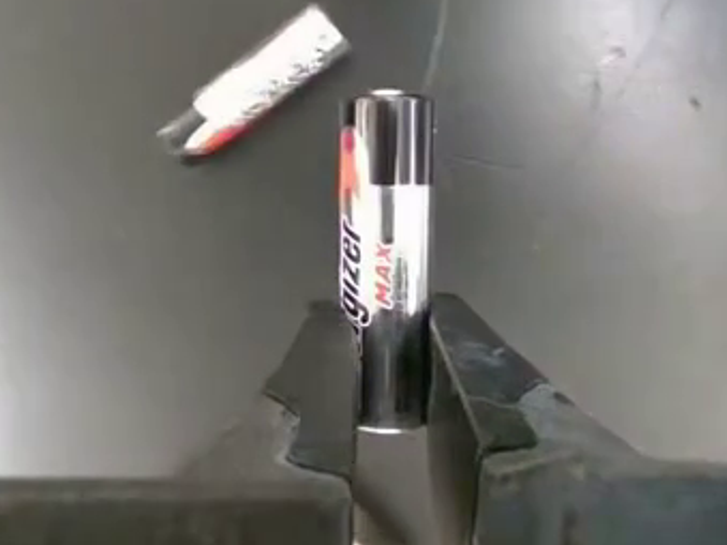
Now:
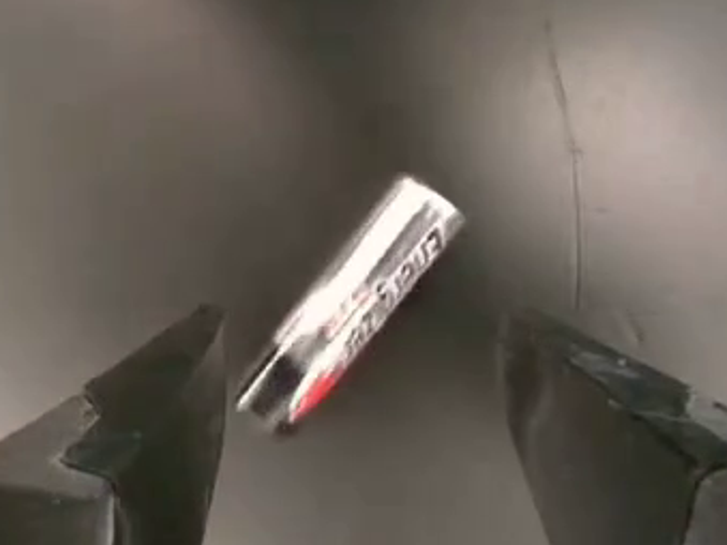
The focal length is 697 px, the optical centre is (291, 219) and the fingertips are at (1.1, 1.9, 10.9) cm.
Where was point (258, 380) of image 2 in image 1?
[178, 121]
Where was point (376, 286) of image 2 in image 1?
[273, 76]
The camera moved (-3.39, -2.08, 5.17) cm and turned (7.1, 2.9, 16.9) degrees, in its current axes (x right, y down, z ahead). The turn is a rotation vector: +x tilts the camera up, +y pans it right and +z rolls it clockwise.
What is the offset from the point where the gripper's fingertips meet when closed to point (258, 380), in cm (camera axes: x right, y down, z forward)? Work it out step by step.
Match in image 1: (178, 121)
Lens distortion: small
With the camera's turn undone = (178, 121) rotated by (-7.1, -2.9, -16.9) degrees = (132, 249)
Disparity in y = 249 - 380 = -131 px
Pixels from centre = 249 - 219 = 30 px
Depth = (focal length * move down - pixels from centre * move ahead) / disparity = (697 * (-2.08) - 30 * 5.17) / (-131) = (-1449.76 - 155.1) / (-131) = -1604.86 / (-131) = 12.3 cm
Right of the camera = (x - centre x) * depth / focal length = (258 - 291) * 12.3 / 697 = -0.6 cm
Down from the camera = (y - centre y) * depth / focal length = (380 - 219) * 12.3 / 697 = 2.8 cm
Offset = (right, down, depth) - fingertips = (-0.6, 2.8, 12.3) - (1.1, 1.9, 10.9) = (-1.7, 0.9, 1.4) cm
Between the fingers? maybe
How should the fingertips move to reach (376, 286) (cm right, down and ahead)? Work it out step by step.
Match in image 1: (273, 76)
Lens distortion: small
With the camera's turn undone = (273, 76) rotated by (-7.1, -2.9, -16.9) degrees = (211, 179)
Disparity in x = 211 - 376 = -165 px
Pixels from centre = 211 - 291 = -80 px
Depth = (focal length * move right - pixels from centre * move ahead) / disparity = (697 * (-3.39) - (-80) * 5.17) / (-165) = (-2362.83 - (-413.6)) / (-165) = -1949.23 / (-165) = 11.8 cm
Right of the camera = (x - centre x) * depth / focal length = (376 - 291) * 11.8 / 697 = 1.4 cm
Down from the camera = (y - centre y) * depth / focal length = (286 - 219) * 11.8 / 697 = 1.1 cm
Offset = (right, down, depth) - fingertips = (1.4, 1.1, 11.8) - (1.1, 1.9, 10.9) = (0.3, -0.8, 0.9) cm
Between the fingers? maybe
